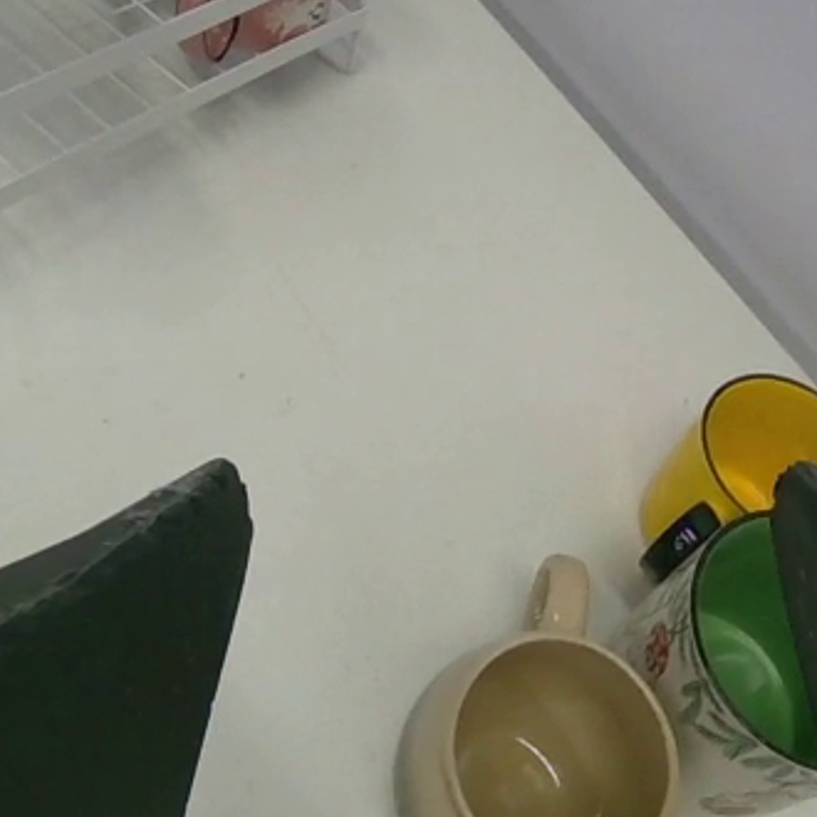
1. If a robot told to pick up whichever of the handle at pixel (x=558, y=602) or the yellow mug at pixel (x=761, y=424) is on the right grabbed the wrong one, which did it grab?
the handle
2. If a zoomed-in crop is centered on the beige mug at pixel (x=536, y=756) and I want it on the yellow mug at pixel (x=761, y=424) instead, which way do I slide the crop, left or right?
right
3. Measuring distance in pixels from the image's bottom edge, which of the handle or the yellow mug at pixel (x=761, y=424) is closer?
the handle
